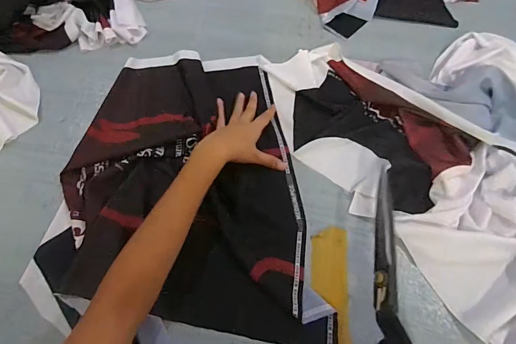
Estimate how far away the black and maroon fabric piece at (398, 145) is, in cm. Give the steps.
Endpoints: (296, 93), (438, 175)
True span ≈ 25.6 cm
Span in the image = √((438 - 296)² + (175 - 93)²) = 164 px
Focal length ≈ 340 px
Distance = focal length × true span / span in the image = 340 × 25.6 / 164 = 53.1 cm
